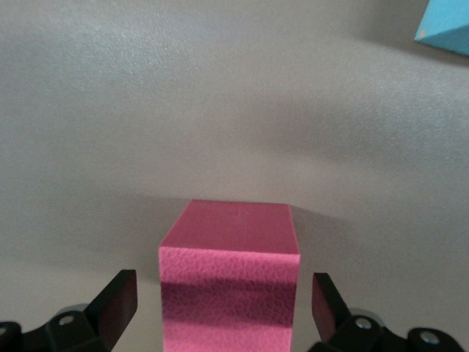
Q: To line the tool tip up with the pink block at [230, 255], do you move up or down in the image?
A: Move up in the image.
